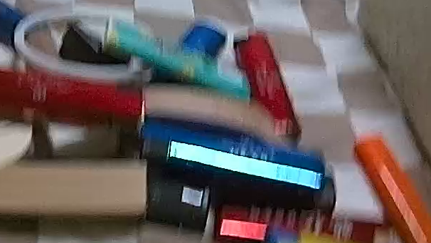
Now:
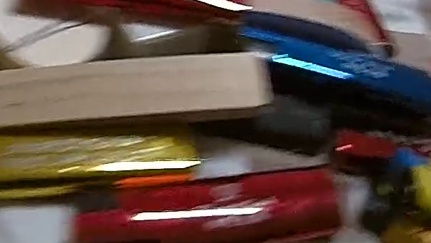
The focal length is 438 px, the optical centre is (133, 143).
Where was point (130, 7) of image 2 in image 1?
[55, 114]
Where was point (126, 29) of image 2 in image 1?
[51, 132]
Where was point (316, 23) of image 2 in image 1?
[207, 119]
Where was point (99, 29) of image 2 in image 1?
[29, 133]
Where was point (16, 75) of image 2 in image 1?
out of view
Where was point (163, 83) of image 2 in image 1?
[64, 179]
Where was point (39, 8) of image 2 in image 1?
out of view
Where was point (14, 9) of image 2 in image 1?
out of view
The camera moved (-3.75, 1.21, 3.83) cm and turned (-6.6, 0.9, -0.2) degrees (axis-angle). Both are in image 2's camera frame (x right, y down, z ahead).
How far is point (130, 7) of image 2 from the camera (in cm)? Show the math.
In image 1: (55, 114)
Lens distortion: too large to triangulate
Estimated depth ≈ 14.3 cm
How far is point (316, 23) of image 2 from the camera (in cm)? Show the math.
In image 1: (207, 119)
Lens distortion: too large to triangulate
Estimated depth ≈ 14.5 cm
